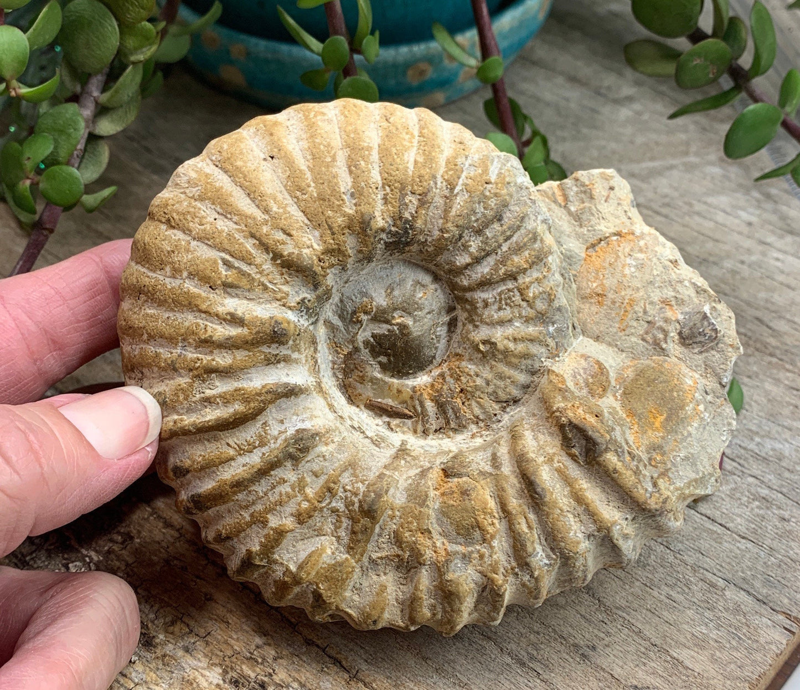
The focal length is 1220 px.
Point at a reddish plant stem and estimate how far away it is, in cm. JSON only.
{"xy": [75, 160], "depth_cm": 23.4}
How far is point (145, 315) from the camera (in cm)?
18.6
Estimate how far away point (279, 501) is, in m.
0.186
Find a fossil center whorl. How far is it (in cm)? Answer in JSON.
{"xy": [387, 333], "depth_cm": 19.4}
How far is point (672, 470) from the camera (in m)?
0.192
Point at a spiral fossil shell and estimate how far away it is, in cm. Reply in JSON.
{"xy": [417, 364], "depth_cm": 19.6}
